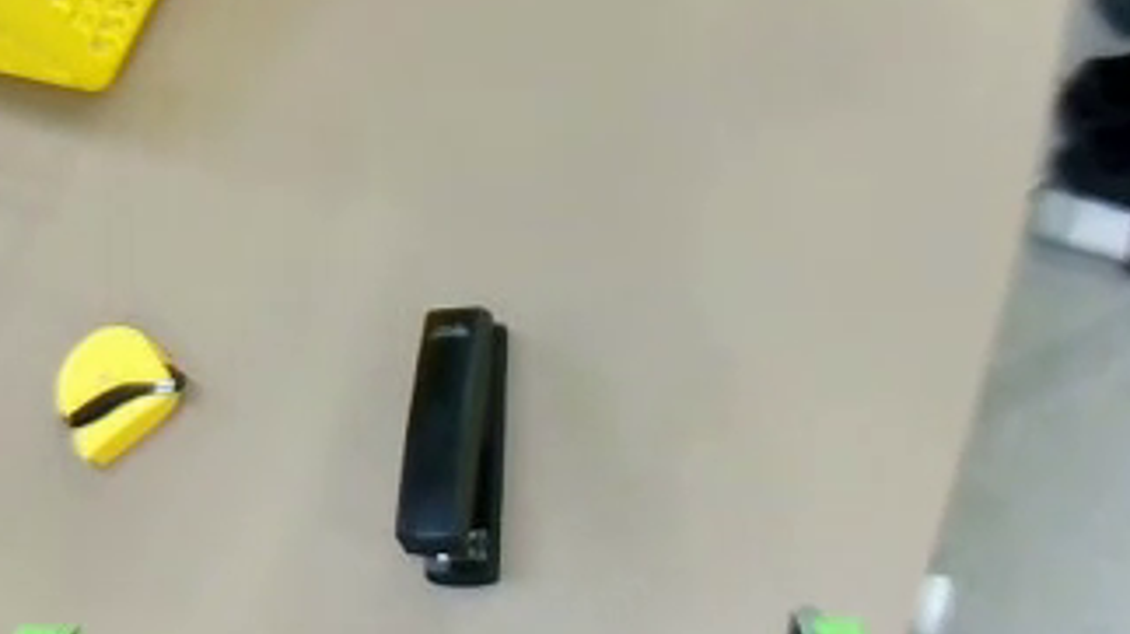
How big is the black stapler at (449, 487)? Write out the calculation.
Physical span ≈ 11.8 cm
Opposite edges: (446, 583), (457, 310)
Apparent span = √((457 - 446)² + (583 - 310)²) = 273 px
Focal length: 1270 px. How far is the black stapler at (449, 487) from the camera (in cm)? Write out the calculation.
Distance from the camera = focal length · physical span / apparent span = 1270 · 11.8 / 273 = 54.9 cm
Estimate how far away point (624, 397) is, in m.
0.553
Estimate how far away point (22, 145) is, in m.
0.731
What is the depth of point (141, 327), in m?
0.653
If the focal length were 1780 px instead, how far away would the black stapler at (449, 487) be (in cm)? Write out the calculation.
Distance from the camera = focal length · physical span / apparent span = 1780 · 11.8 / 273 = 76.9 cm
